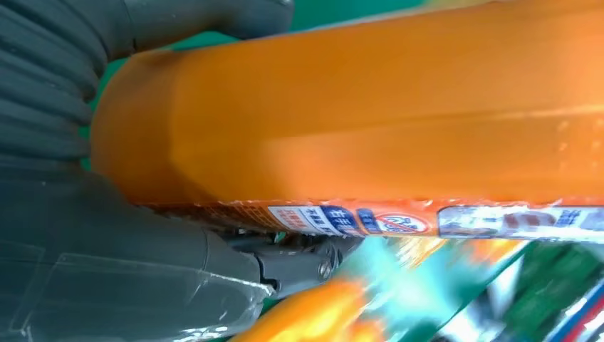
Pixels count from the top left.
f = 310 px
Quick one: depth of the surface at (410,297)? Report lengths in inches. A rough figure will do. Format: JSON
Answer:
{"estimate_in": 20}
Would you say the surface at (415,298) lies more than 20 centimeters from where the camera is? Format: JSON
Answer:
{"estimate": true}
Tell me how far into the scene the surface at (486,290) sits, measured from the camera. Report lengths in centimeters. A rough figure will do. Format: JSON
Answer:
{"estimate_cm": 72}
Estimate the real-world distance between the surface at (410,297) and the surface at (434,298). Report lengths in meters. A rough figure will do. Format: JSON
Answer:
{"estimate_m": 0.10}
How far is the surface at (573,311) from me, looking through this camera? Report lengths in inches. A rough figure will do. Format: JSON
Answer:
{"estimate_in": 79}
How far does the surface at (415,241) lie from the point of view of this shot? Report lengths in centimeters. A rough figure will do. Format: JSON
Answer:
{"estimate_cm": 43}
